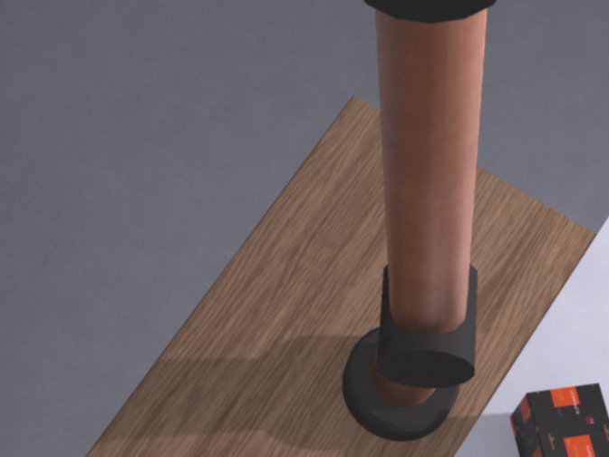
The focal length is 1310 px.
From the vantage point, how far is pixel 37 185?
235.9 cm

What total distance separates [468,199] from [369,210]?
1.421 ft

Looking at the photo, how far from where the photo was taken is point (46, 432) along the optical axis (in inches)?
84.56

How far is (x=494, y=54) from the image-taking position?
8.535 ft

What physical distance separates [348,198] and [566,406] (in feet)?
1.011

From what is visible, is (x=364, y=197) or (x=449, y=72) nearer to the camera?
(x=449, y=72)

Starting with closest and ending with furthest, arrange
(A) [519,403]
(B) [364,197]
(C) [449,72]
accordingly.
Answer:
(C) [449,72] → (A) [519,403] → (B) [364,197]

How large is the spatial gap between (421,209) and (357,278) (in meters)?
0.415

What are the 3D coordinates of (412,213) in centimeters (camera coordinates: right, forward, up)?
(7.2, 87.4, 1.0)

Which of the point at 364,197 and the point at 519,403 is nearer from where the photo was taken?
the point at 519,403

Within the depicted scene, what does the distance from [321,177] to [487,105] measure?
1.278m

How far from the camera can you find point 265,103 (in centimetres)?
249.1

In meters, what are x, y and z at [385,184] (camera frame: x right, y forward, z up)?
(0.055, 0.884, 0.030)

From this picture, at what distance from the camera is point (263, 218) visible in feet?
4.246

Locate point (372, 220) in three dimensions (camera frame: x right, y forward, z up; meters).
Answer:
(0.067, 1.306, 0.008)

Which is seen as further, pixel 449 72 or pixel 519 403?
pixel 519 403

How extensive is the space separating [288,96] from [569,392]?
1.420 meters

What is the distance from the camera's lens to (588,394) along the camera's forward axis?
116.8cm

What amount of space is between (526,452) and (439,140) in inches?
18.88

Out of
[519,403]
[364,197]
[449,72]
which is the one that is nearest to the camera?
[449,72]

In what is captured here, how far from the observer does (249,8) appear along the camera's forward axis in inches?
102.03

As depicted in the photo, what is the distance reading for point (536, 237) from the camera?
131.6cm

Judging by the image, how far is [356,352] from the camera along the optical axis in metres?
1.199
